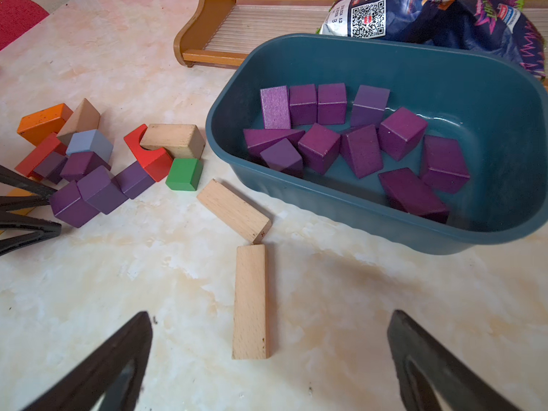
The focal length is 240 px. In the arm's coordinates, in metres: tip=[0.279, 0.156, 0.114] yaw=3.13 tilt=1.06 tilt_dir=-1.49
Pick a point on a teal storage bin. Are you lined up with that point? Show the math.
Teal storage bin: at (482, 102)
Spot straight below the gripper: (289, 342)
Error right in the image ≈ 0.181 m
Error up in the image ≈ 0.170 m
Image right, in the arm's axes = (cos(yaw), sin(yaw)) = (cos(3.13), sin(3.13)) = (-1.000, 0.012)
Image up, in the arm's axes = (-sin(yaw), cos(yaw)) = (-0.012, -1.000)
Move = error right * image right + error up * image up = 0.181 * (-1.000, 0.012) + 0.170 * (-0.012, -1.000) = (-0.183, -0.168) m
New position = tip + move = (0.279, 0.156) + (-0.183, -0.168) = (0.096, -0.012) m
Length of the move = sqrt((-0.183)^2 + (-0.168)^2) = 0.248 m
Lined up (within 0.02 m)? 0.248 >= 0.02, so no
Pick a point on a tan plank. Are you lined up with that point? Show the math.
Tan plank: at (242, 217)
Spot straight below the gripper: (289, 342)
Error right in the image ≈ -0.038 m
Error up in the image ≈ 0.090 m
Image right, in the arm's axes = (cos(yaw), sin(yaw)) = (cos(3.13), sin(3.13)) = (-1.000, 0.012)
Image up, in the arm's axes = (-sin(yaw), cos(yaw)) = (-0.012, -1.000)
Move = error right * image right + error up * image up = -0.038 * (-1.000, 0.012) + 0.090 * (-0.012, -1.000) = (0.037, -0.090) m
New position = tip + move = (0.279, 0.156) + (0.037, -0.090) = (0.316, 0.066) m
Length of the move = sqrt(0.037^2 + (-0.090)^2) = 0.097 m
Lined up (within 0.02 m)? 0.097 >= 0.02, so no
